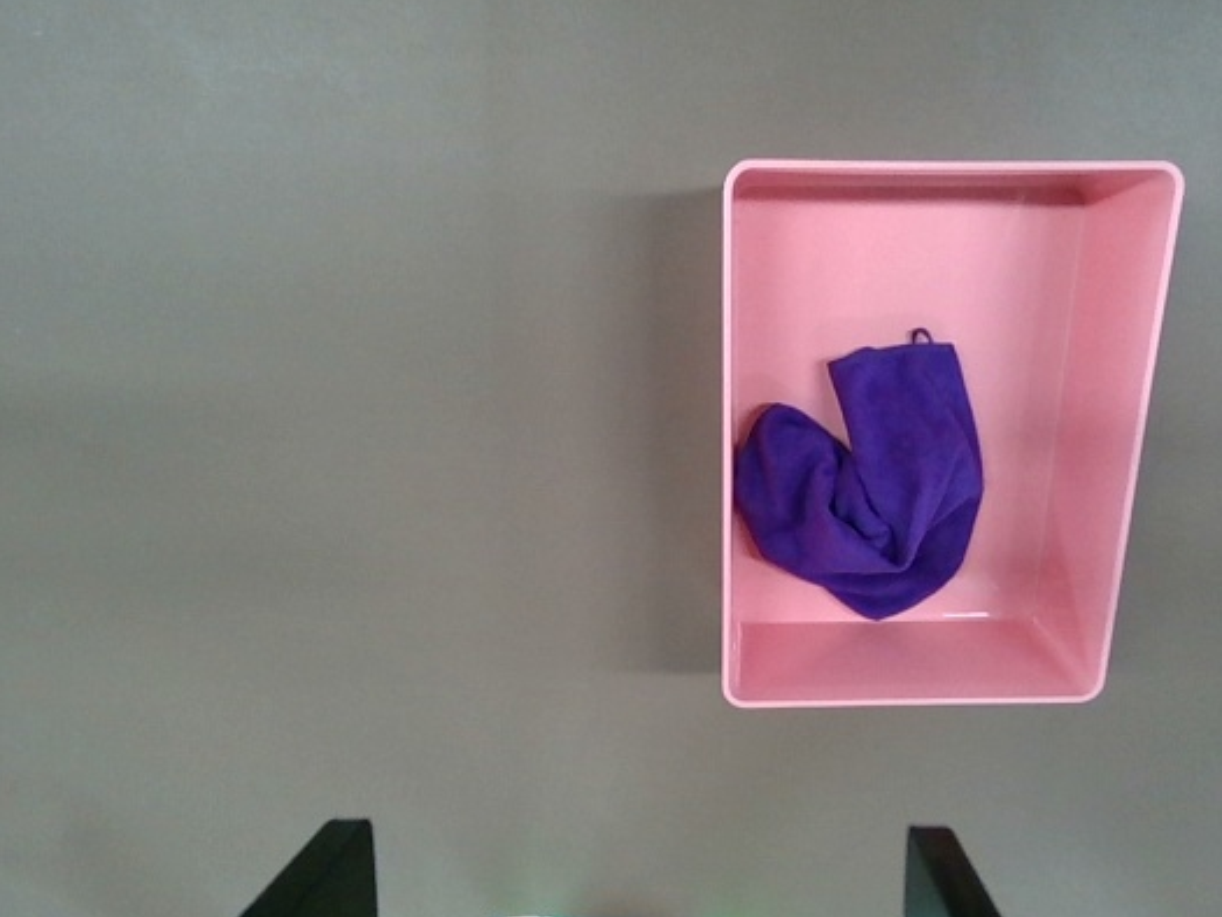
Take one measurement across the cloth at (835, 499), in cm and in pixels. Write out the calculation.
Physical size ≈ 16.0 cm
Opposite edges: (754, 537), (976, 436)
Size in the image = √((976 − 754)² + (537 − 436)²) = 244 px
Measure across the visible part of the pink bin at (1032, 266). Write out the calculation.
Physical size ≈ 25.6 cm
Opposite edges: (725, 433), (1142, 436)
Size in the image = √((1142 − 725)² + (436 − 433)²) = 417 px
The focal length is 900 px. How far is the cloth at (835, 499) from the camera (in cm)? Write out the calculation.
Depth = focal length × physical size ÷ size in the image = 900 × 16.0 ÷ 244 = 59.0 cm
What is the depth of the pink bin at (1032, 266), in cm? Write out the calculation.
Depth = focal length × physical size ÷ size in the image = 900 × 25.6 ÷ 417 = 55.3 cm
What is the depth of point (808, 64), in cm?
53.4
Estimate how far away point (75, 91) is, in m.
0.532
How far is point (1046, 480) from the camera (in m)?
0.625
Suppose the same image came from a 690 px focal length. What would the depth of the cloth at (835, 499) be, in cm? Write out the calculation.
Depth = focal length × physical size ÷ size in the image = 690 × 16.0 ÷ 244 = 45.2 cm
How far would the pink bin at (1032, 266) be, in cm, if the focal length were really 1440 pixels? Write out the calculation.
Depth = focal length × physical size ÷ size in the image = 1440 × 25.6 ÷ 417 = 88.4 cm
